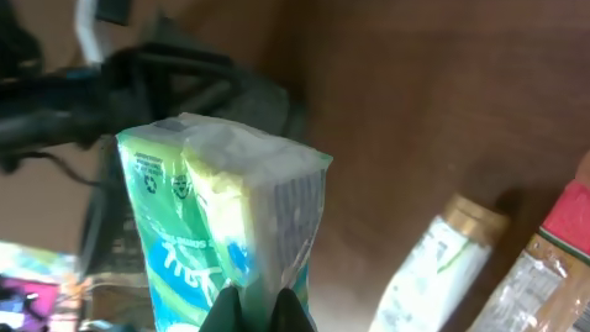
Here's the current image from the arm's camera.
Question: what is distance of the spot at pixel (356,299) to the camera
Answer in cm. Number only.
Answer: 47.2

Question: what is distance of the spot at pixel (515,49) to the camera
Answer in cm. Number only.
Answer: 38.9

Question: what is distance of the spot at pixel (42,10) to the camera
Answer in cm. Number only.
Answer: 72.4

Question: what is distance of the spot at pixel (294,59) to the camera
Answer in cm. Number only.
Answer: 77.5

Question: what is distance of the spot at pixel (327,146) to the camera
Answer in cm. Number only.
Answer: 60.4

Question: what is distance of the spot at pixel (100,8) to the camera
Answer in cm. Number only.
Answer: 27.1

